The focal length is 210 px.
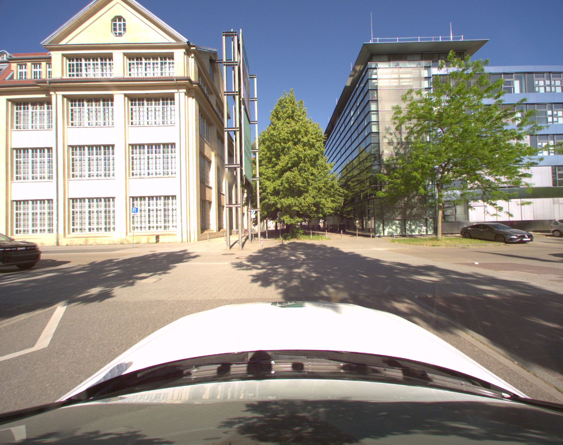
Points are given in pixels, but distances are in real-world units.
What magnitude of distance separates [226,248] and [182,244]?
589 cm

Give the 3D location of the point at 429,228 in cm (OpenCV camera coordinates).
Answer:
(1444, 67, 2117)

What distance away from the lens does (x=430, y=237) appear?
18539 mm

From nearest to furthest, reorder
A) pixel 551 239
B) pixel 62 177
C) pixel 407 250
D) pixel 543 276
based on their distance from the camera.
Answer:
pixel 543 276, pixel 407 250, pixel 551 239, pixel 62 177

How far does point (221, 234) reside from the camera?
97.0ft

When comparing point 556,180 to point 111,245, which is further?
point 556,180

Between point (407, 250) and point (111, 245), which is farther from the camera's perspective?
point (111, 245)

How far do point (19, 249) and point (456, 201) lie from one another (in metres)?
24.8

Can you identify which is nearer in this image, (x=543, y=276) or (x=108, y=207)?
(x=543, y=276)

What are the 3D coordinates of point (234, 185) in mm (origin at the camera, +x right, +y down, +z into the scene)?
(-9753, -6730, 40120)

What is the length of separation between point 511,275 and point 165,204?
24.7 metres

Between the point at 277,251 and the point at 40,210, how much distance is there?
26.2m

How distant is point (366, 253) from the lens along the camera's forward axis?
37.8 ft

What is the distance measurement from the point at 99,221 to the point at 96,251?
8522mm

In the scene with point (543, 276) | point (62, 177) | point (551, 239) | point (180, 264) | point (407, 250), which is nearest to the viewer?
point (543, 276)

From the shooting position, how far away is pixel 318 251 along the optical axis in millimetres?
13014

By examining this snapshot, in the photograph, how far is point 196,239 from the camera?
842 inches

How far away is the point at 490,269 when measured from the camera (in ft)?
22.0

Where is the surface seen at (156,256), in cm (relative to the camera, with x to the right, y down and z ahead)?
(-701, 188, 1142)

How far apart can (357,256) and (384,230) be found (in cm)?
1222

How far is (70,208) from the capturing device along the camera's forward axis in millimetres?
21194

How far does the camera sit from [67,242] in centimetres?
2052

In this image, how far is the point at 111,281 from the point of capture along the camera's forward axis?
603 centimetres
